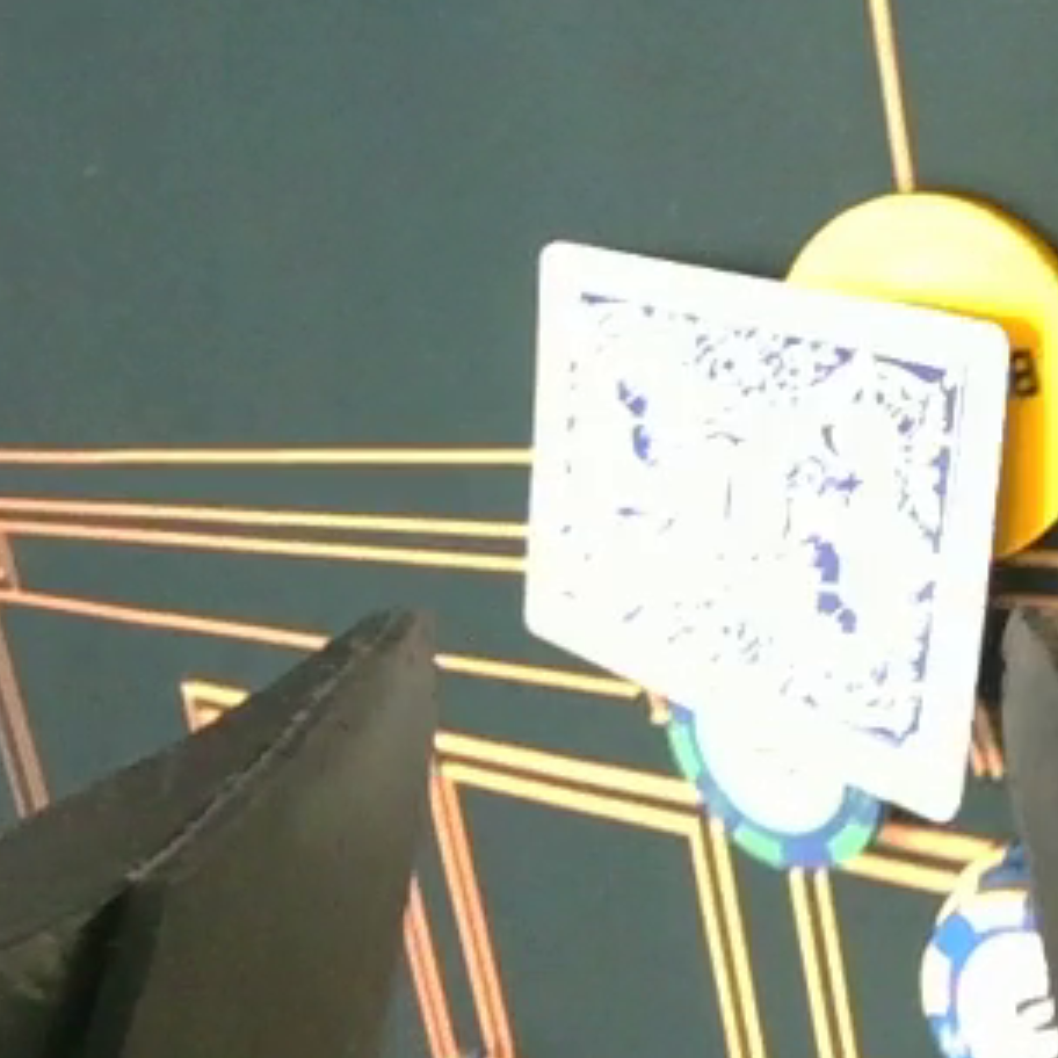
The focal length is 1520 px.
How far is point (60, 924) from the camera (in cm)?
7.4
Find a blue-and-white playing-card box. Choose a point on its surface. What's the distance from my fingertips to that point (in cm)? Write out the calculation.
Where the fingertips would meet: pixel (704, 731), depth ≈ 14.8 cm
Blue-and-white playing-card box: pixel (763, 415), depth ≈ 20.6 cm
Forward = object depth - fingertip depth = 20.6 - 14.8 = 5.8 cm
Right of the fingertips ≈ 0.7 cm
Down from the fingertips ≈ -3.3 cm
Straight-line distance = √(forward² + right² + down²) = √(5.8² + 0.7² + (-3.3)²) = 6.7 cm
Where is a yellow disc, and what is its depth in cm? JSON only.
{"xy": [917, 248], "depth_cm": 18.7}
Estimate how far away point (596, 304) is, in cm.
22.6
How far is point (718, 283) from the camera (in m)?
0.208
